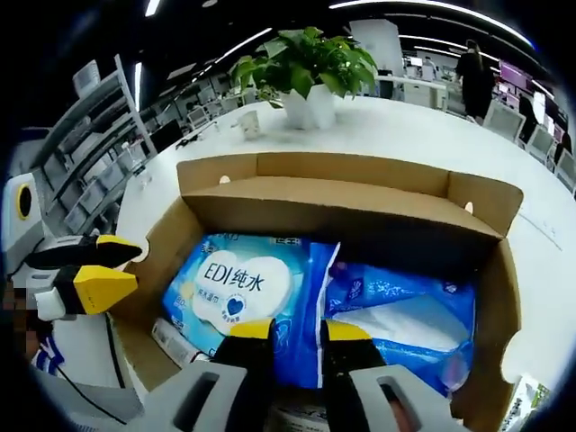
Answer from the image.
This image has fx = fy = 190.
Which of the point at (254,82) and the point at (184,101) is at the front, depth-wise?
Answer: point at (254,82)
Which of the point at (200,120) or the point at (211,153) is the shorter distance from the camera?
Answer: point at (211,153)
I'd like the distance from the camera to the point at (231,249). Answer in centimetres. Digits only.
Answer: 17.7
Could you estimate how far the point at (277,154) is from the camera? Answer in centimetres. Digits only.
Answer: 27.6
Camera distance of the point at (259,88)? Answer in centimetres. Digits only.
Answer: 40.0
If you stretched a string from the point at (211,153) straight to the point at (254,82), how long would it be? Answer in centimetres. Digits only.
Answer: 27.6
